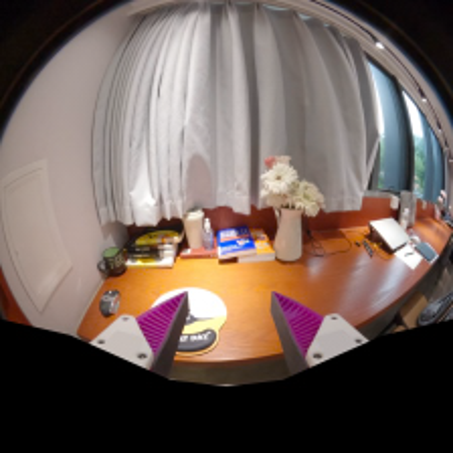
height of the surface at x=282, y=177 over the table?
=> About 0.335 m
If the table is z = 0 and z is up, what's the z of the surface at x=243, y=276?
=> About 0.000 m
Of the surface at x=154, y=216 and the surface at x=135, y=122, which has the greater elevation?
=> The surface at x=135, y=122
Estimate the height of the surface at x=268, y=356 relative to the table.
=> About 0.000 m
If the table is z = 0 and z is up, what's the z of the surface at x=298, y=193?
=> About 0.288 m
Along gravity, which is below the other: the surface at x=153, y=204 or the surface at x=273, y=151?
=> The surface at x=153, y=204
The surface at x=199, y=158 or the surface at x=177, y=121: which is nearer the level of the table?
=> The surface at x=199, y=158
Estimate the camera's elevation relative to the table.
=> About 0.434 m
